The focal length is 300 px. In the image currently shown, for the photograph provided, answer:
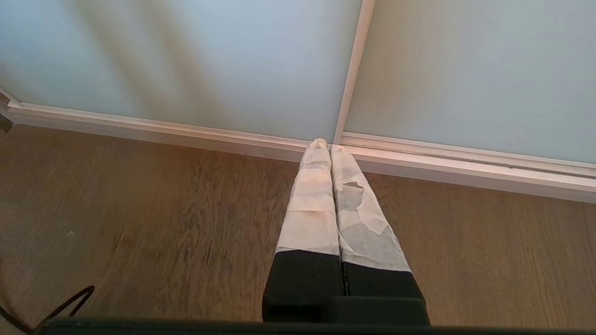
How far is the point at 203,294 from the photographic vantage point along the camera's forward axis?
65.4cm

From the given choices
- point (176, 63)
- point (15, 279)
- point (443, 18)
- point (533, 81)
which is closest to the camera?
point (443, 18)

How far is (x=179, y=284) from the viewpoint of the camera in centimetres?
66.3

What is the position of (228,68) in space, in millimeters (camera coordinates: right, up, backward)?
(-129, 183, -546)

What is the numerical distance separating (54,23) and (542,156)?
3.212 ft

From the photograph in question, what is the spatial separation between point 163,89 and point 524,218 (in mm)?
906

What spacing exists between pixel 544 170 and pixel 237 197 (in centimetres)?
73.0

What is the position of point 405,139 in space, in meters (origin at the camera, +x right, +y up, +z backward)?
(0.232, 0.064, -0.656)

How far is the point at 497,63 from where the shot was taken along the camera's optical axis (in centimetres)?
44.9

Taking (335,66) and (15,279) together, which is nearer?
(335,66)

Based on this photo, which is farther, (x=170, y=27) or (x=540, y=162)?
(x=540, y=162)

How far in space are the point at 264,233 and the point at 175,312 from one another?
0.807 ft

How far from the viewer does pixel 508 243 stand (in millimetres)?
717

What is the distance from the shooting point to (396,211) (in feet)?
2.431

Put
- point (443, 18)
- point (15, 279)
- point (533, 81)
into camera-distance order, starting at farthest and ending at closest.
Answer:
point (15, 279)
point (533, 81)
point (443, 18)

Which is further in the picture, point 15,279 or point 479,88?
point 15,279

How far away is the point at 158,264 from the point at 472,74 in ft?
2.402

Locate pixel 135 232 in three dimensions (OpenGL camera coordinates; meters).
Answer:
(-0.390, -0.152, -0.710)

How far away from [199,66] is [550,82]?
590 millimetres

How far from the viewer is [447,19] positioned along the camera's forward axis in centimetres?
39.8

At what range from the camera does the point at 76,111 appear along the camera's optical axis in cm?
77.3

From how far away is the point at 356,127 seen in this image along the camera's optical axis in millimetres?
644

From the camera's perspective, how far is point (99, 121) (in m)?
0.775
